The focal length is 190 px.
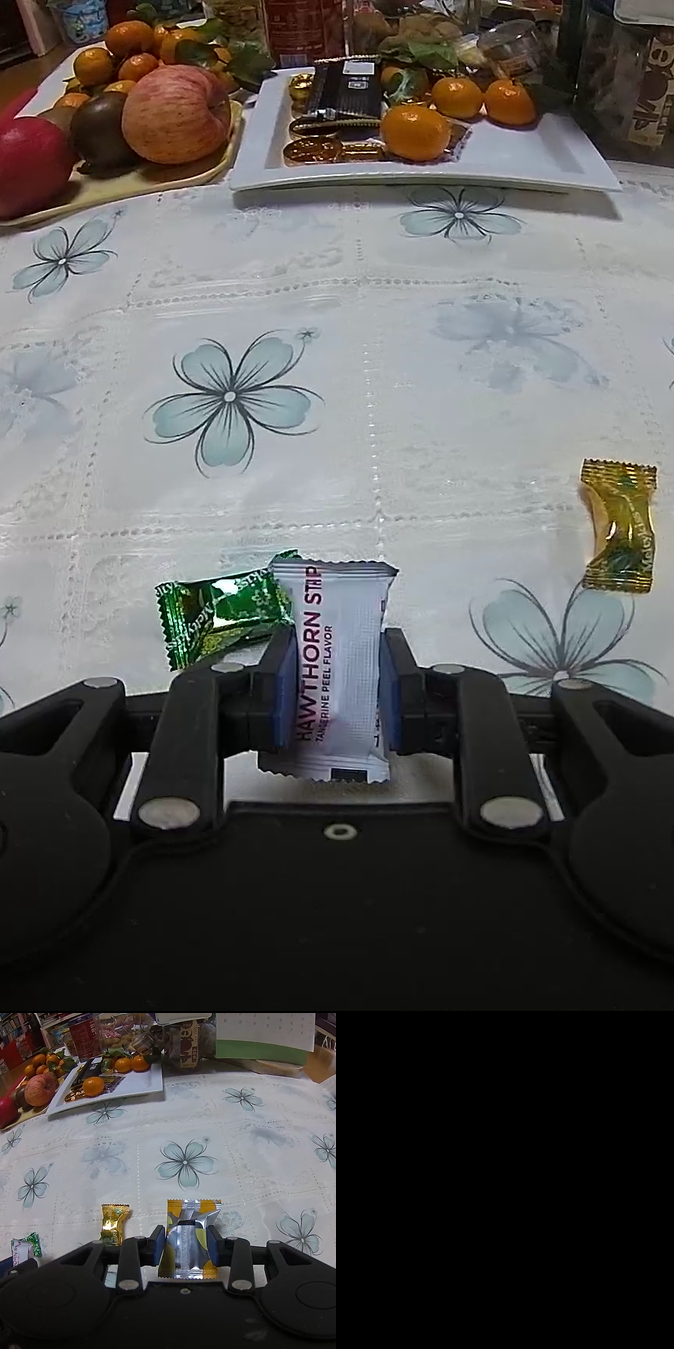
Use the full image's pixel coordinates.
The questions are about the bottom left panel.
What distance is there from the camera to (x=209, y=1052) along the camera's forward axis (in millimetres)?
340

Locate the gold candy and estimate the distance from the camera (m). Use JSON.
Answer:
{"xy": [113, 1224], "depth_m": 0.210}

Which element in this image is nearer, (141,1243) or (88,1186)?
(141,1243)

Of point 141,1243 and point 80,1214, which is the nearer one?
point 141,1243

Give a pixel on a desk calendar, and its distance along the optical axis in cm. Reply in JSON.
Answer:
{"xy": [262, 1036], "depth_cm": 29.2}

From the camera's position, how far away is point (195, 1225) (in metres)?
0.151

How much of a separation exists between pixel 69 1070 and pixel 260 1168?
52.5 centimetres

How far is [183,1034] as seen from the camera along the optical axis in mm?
288

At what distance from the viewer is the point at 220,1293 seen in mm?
52

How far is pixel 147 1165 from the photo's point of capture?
261 mm

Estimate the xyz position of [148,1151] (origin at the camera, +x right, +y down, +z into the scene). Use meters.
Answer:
(-0.027, -0.042, 0.272)

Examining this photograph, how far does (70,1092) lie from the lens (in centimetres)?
37.5

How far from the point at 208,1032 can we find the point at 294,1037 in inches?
8.26

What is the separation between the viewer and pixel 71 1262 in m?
0.073

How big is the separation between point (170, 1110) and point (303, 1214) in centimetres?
25.9

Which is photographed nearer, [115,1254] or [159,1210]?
[115,1254]

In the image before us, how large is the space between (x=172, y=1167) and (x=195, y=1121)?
92 millimetres

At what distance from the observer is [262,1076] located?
35.2 cm

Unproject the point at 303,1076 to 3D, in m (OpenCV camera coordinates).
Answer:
(0.346, -0.278, 0.357)
